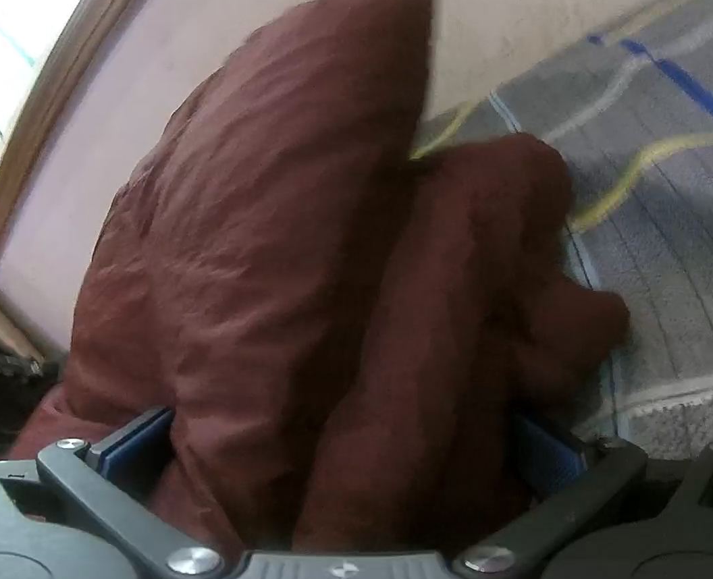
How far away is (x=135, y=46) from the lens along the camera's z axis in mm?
525

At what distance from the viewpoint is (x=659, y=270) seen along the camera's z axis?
159 millimetres

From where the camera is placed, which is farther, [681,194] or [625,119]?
[625,119]

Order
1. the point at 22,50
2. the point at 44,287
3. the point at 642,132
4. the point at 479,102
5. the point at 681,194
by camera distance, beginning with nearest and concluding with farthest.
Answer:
the point at 681,194 → the point at 642,132 → the point at 479,102 → the point at 22,50 → the point at 44,287

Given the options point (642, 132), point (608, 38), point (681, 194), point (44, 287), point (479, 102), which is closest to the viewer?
point (681, 194)

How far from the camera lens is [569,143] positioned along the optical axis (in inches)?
10.46

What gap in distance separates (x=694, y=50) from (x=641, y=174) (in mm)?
128

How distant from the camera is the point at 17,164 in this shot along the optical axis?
2.104ft

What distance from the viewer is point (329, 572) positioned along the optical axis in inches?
2.22

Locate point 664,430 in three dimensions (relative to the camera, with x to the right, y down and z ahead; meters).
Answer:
(0.086, 0.039, 0.118)

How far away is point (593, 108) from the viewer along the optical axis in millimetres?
273

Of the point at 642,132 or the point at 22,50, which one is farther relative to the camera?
the point at 22,50

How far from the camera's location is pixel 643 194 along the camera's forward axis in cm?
19.1

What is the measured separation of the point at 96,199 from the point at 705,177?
74.3cm

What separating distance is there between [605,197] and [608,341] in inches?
4.06

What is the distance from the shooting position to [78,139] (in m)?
0.615

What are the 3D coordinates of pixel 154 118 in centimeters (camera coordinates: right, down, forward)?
(-25.8, -22.0, 58.3)

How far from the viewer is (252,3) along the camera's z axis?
48.0 centimetres

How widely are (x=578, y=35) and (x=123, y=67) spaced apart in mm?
532

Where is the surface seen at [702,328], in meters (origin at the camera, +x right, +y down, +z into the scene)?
(0.108, 0.012, 0.130)

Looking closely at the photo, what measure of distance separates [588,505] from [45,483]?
0.308ft

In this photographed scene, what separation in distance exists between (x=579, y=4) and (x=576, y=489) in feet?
1.648

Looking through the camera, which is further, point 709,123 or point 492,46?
point 492,46
